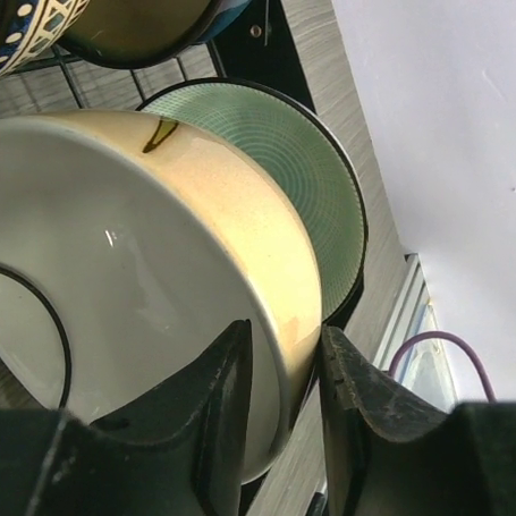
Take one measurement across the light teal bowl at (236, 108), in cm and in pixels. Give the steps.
Physical size ≈ 8.9 cm
Opposite edges: (199, 80), (362, 266)
Apparent size = √((362 − 199)² + (266 − 80)²) = 247 px
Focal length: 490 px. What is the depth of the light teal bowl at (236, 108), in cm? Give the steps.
Depth = focal length × physical size / apparent size = 490 × 8.9 / 247 = 17.7 cm
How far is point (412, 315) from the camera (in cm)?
59.7
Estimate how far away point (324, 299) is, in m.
0.20
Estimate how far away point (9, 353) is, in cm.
16.5
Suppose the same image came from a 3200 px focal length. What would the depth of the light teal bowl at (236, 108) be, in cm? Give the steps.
Depth = focal length × physical size / apparent size = 3200 × 8.9 / 247 = 115.3 cm
